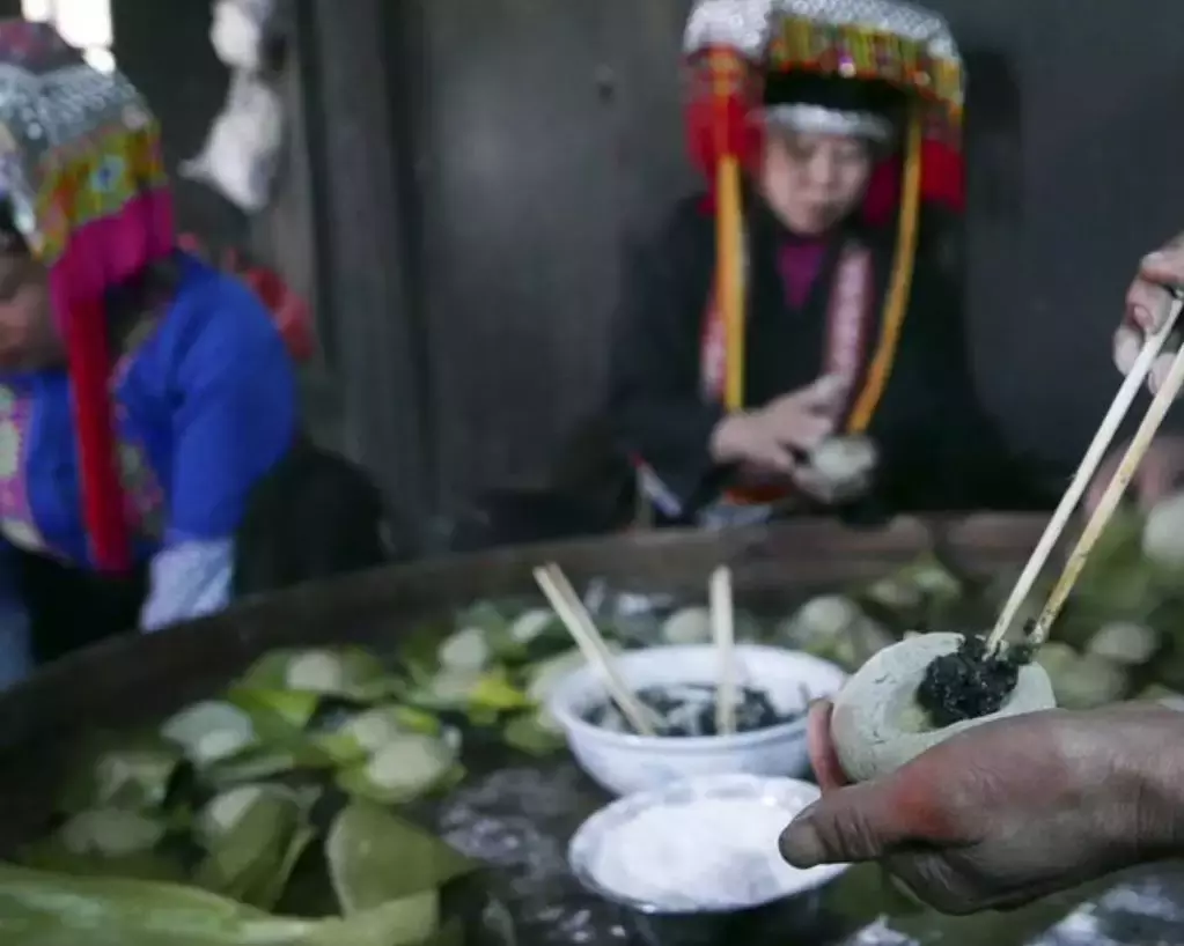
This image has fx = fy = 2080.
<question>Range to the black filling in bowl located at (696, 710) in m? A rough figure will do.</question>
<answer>Around 1.4m.</answer>
